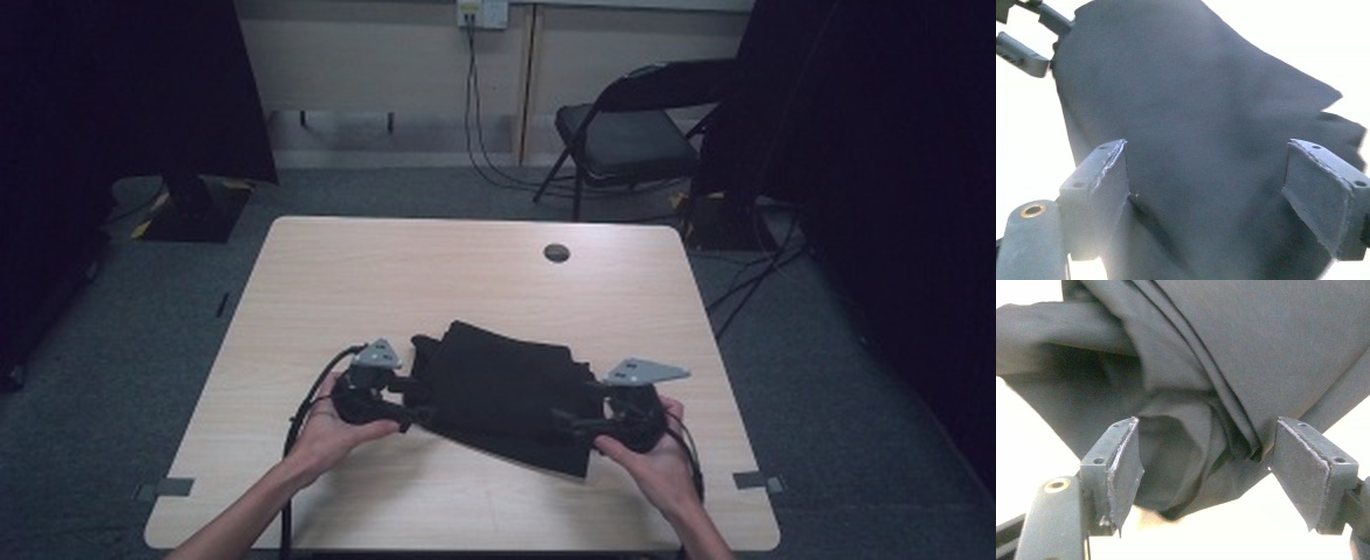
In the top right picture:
Question: What's the depth of the point at (1272, 240) in this frame, in m? Tell me briefly.
Answer: Maybe 0.118 m.

Question: What's the depth of the point at (1152, 209) in this frame, in m? Tell me briefly.
Answer: Maybe 0.157 m.

Question: What's the depth of the point at (1148, 201) in this frame, in m? Tell me briefly.
Answer: Maybe 0.161 m.

